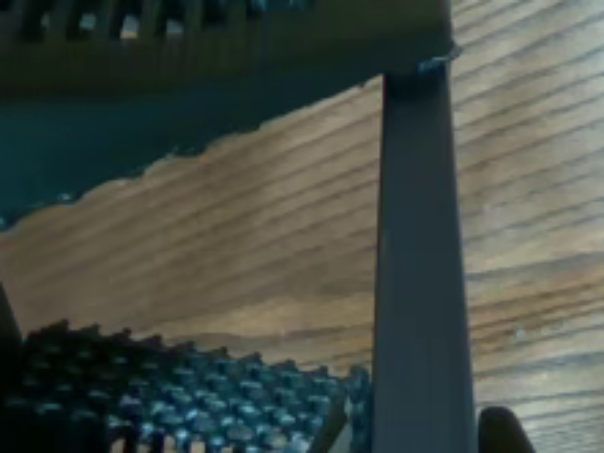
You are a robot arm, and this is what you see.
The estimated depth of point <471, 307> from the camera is 28.7cm.
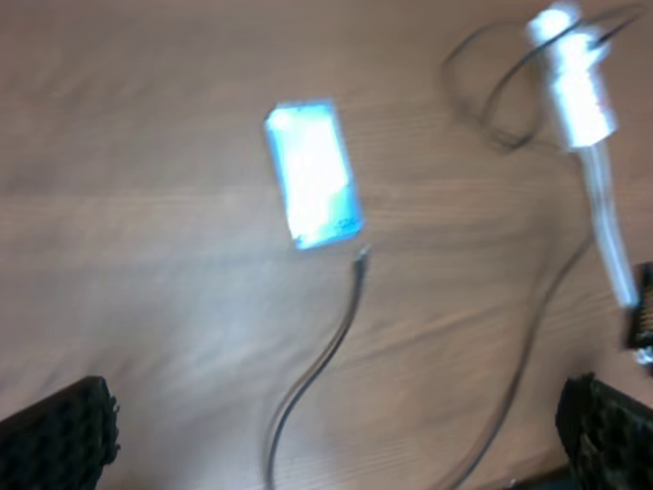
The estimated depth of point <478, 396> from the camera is 51.6cm.
